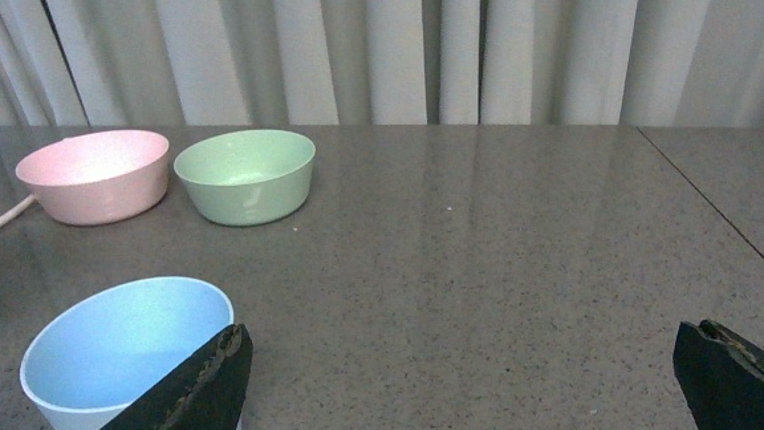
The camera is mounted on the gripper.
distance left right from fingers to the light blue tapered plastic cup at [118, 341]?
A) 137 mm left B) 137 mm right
A
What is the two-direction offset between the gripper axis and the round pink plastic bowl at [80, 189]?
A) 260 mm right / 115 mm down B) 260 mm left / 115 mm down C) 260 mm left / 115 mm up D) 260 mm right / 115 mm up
B
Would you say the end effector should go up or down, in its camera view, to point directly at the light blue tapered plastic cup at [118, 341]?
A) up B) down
B
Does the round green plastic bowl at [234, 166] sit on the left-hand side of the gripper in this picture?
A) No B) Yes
B
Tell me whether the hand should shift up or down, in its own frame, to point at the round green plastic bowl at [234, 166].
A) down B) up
A
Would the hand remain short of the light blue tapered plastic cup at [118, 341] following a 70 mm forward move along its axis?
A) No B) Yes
B
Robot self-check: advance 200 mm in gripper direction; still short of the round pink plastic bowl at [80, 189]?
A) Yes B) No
A
